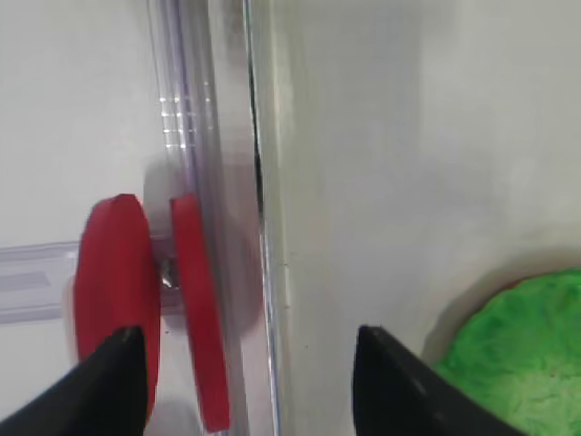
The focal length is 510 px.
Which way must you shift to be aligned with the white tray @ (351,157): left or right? Right
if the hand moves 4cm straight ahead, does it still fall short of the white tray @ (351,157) Yes
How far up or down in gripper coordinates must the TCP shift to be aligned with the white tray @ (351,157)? Up by 2.0cm
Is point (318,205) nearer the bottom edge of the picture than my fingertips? No
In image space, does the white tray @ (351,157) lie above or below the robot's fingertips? Above
